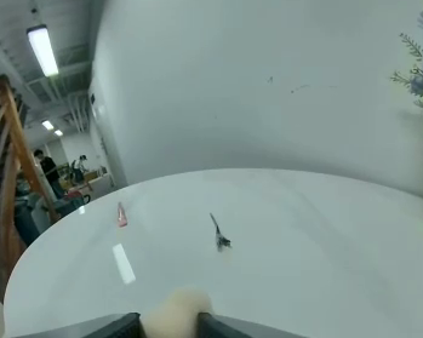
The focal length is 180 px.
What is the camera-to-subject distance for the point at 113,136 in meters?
2.480

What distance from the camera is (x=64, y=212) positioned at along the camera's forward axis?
2.329 m

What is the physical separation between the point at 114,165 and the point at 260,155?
9.992ft

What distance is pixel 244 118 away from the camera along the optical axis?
0.585 metres

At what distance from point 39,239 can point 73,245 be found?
5.61 inches

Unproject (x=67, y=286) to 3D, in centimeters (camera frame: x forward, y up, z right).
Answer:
(14.4, -13.3, -17.2)

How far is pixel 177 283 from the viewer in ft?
0.502

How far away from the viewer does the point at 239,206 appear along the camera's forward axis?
0.997ft

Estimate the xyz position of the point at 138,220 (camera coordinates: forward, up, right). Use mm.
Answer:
(296, -89, -127)

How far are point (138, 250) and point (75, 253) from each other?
0.115 meters

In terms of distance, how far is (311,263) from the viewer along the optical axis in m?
0.161

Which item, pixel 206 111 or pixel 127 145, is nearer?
pixel 206 111

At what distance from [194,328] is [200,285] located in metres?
0.077

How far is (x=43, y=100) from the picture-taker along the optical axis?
3054mm

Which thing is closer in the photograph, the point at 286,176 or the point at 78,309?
the point at 78,309

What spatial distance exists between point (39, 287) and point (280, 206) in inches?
14.79

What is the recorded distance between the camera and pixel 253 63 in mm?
504

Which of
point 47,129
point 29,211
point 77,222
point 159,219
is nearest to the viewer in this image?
point 159,219

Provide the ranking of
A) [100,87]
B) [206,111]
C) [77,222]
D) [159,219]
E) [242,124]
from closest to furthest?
[159,219] < [77,222] < [242,124] < [206,111] < [100,87]

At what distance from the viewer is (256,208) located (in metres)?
0.292

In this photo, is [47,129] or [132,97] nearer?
[132,97]

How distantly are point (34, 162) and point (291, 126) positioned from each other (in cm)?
305.2

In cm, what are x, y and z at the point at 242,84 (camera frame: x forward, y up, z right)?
(55.7, 25.0, 9.2)
